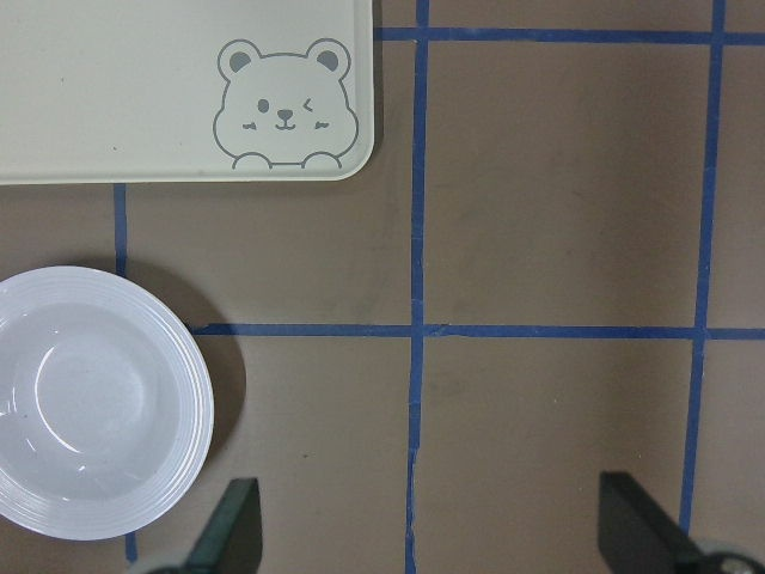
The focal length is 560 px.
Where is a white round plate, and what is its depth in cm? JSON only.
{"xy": [108, 394], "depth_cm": 46.6}
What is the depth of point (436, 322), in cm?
46.6
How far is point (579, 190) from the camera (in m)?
0.453
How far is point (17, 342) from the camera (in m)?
0.447
